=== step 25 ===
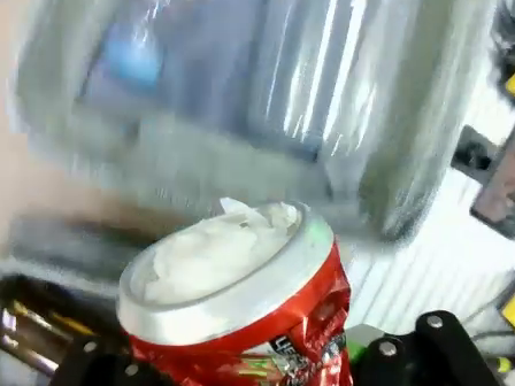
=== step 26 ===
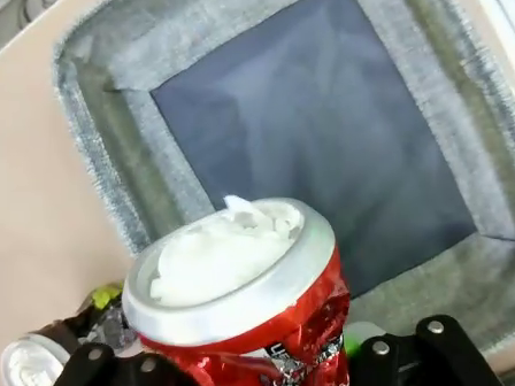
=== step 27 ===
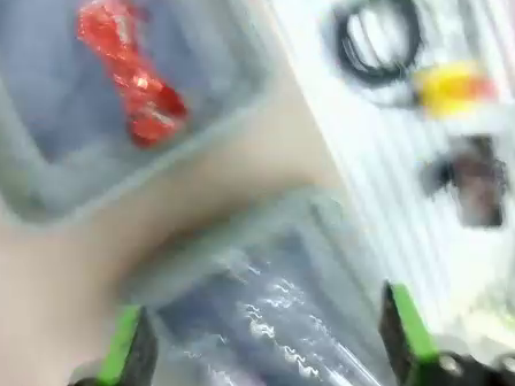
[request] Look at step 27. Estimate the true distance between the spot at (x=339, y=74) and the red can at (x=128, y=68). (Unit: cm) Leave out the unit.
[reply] 33.0
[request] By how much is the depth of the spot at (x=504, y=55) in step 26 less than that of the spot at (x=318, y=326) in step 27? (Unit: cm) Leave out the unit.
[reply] 16.7
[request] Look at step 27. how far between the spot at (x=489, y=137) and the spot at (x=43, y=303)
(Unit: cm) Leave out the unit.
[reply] 56.1
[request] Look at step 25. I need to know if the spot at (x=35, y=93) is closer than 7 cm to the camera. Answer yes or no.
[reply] no
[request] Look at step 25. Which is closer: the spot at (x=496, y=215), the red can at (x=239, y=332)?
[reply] red can at (x=239, y=332)
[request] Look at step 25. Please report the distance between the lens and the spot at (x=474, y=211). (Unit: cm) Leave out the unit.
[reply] 44.7
